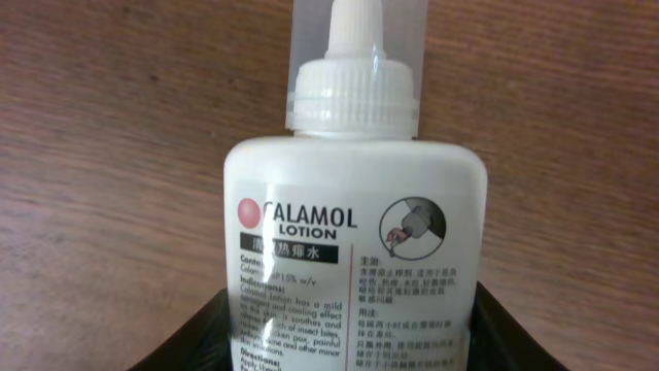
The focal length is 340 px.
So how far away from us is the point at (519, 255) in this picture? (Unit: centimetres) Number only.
13.0
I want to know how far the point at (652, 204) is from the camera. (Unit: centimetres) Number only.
12.5
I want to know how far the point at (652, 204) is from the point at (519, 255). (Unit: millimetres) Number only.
51
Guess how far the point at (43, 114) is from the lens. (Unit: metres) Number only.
0.129
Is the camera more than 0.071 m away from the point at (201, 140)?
yes
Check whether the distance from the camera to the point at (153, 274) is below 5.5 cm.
no
